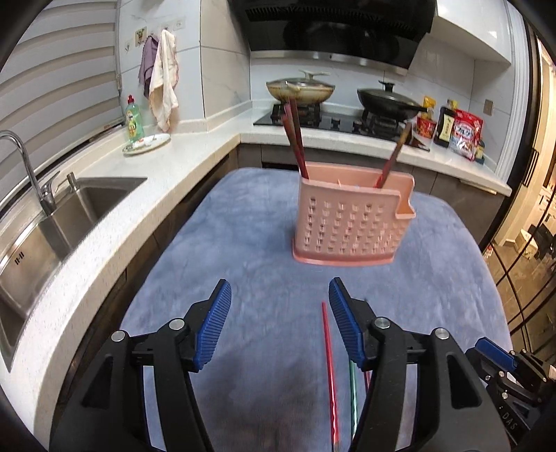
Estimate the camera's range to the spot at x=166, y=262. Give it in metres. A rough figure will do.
Roughly 0.33 metres from the viewpoint.

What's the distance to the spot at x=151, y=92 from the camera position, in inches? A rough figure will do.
That's 23 inches.

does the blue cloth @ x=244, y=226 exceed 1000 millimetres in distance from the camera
no

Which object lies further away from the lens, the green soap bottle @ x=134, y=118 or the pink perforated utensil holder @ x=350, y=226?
The green soap bottle sits farther back.

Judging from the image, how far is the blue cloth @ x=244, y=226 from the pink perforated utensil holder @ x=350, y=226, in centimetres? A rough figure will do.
They're about 21 centimetres apart.

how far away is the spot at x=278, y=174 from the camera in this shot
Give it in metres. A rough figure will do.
Its depth is about 0.58 metres.

